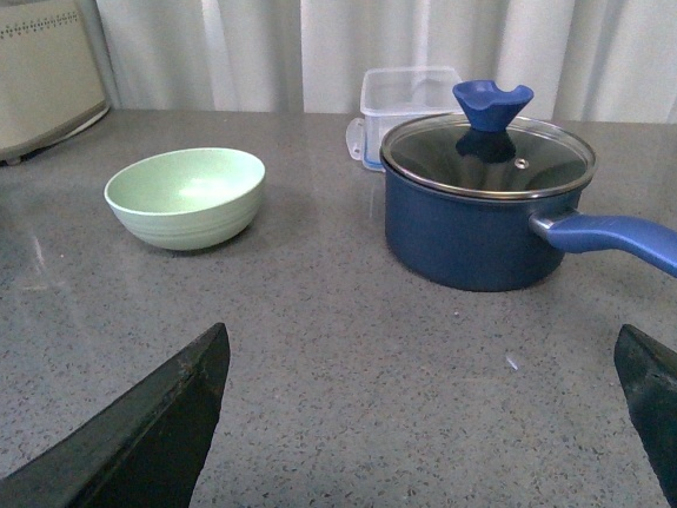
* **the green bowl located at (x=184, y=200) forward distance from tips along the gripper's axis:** 35 cm.
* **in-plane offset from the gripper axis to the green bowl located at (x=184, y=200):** Left 20 cm, down 14 cm.
